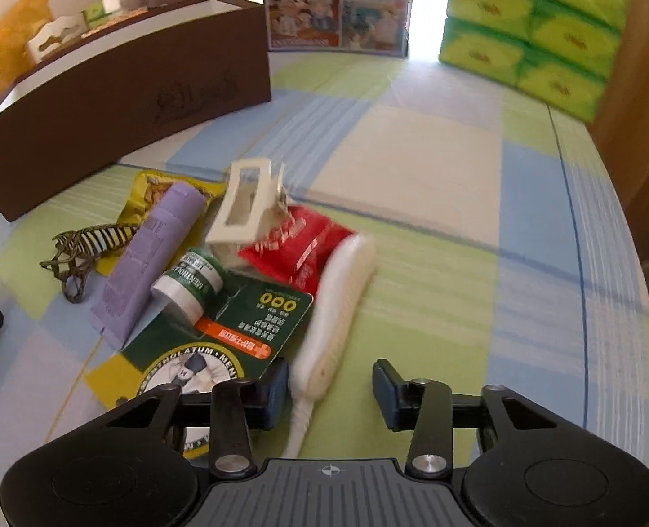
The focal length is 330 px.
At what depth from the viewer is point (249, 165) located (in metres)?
0.241

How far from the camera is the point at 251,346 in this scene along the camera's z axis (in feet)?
0.536

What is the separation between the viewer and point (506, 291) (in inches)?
7.89

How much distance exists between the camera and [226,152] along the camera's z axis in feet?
0.953

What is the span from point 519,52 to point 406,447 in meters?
0.520

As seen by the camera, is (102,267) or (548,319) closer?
(548,319)

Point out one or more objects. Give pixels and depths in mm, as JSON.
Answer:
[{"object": "white packet", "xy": [335, 299], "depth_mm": 177}]

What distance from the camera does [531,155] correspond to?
0.973 ft

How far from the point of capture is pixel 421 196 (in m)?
0.252

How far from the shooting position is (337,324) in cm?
17.1

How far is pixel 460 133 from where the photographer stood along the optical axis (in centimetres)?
31.2

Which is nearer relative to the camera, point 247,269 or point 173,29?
point 247,269

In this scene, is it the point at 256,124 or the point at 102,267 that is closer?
the point at 102,267

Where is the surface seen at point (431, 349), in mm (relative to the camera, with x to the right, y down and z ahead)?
(60, 48, 178)

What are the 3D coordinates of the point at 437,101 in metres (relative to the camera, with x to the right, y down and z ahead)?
(0.135, -0.198, 0.356)

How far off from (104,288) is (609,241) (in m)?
0.414

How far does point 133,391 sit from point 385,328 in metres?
0.146
